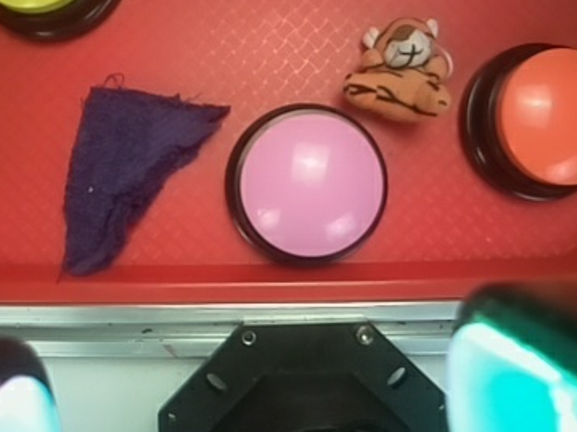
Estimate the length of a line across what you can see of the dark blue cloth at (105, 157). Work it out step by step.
Actual span ~ 5.2 cm
Edge pixels: (77, 135), (155, 197)
Span in the image = sqrt((155 - 77)**2 + (197 - 135)**2) = 100 px
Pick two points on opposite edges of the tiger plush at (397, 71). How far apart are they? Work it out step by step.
Actual span ~ 5.2 cm
Edge pixels: (397, 20), (397, 121)
Span in the image = 121 - 20 = 101 px
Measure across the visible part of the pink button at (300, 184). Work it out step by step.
Actual span ~ 7.9 cm
Edge pixels: (227, 184), (386, 184)
Span in the image = 386 - 227 = 159 px
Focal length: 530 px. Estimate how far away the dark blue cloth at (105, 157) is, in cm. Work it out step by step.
Distance from the camera = focal length * actual span / span in the image = 530 * 5.2 / 100 = 27.6 cm
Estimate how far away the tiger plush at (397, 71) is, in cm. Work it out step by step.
Distance from the camera = focal length * actual span / span in the image = 530 * 5.2 / 101 = 27.3 cm
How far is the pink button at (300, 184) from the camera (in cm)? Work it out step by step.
Distance from the camera = focal length * actual span / span in the image = 530 * 7.9 / 159 = 26.3 cm
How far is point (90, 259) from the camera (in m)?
0.277
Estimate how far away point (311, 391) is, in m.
0.238
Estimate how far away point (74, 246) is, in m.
0.275
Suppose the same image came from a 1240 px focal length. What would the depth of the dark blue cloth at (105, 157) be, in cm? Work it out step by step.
Distance from the camera = focal length * actual span / span in the image = 1240 * 5.2 / 100 = 64.5 cm
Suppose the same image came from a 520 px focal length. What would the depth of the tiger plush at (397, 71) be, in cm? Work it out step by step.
Distance from the camera = focal length * actual span / span in the image = 520 * 5.2 / 101 = 26.8 cm
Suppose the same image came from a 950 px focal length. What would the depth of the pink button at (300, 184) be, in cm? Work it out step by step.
Distance from the camera = focal length * actual span / span in the image = 950 * 7.9 / 159 = 47.2 cm
